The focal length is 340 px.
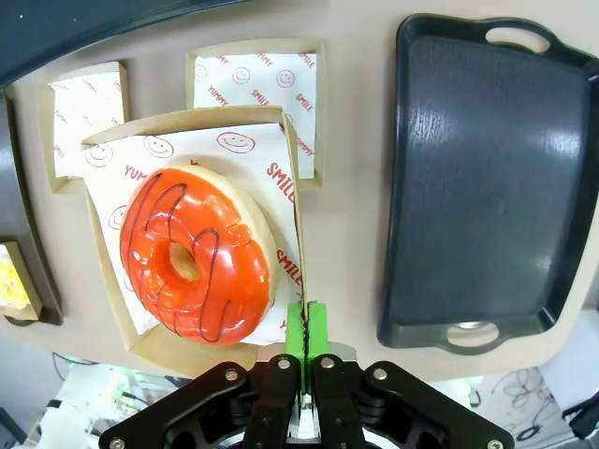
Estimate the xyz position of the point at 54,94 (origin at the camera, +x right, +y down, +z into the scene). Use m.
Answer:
(-0.312, -0.173, 0.318)

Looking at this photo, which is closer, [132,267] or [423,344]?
[132,267]

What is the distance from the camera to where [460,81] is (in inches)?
11.79

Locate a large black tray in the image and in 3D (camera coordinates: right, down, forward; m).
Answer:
[487, 168], at (0.202, -0.070, 0.334)

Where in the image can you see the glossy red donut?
(192, 257)

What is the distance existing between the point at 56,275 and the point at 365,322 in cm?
47.1

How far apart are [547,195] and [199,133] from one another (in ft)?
1.32

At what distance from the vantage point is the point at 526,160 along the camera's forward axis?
0.33 meters

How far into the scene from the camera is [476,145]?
0.32m

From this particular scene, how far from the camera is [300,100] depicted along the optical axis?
315 millimetres

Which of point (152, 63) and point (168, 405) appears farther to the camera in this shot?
point (152, 63)

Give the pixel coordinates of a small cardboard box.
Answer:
(113, 291)

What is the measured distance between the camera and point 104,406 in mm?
626

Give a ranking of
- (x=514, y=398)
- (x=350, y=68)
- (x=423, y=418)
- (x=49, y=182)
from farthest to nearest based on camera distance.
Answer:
(x=514, y=398)
(x=49, y=182)
(x=350, y=68)
(x=423, y=418)

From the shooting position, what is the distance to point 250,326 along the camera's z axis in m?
0.15

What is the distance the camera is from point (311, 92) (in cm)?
31.1

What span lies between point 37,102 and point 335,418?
480 mm

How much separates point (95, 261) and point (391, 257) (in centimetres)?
39.2

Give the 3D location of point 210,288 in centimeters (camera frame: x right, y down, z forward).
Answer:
(-4.0, 2.4, 14.0)

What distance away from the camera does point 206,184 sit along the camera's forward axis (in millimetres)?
134
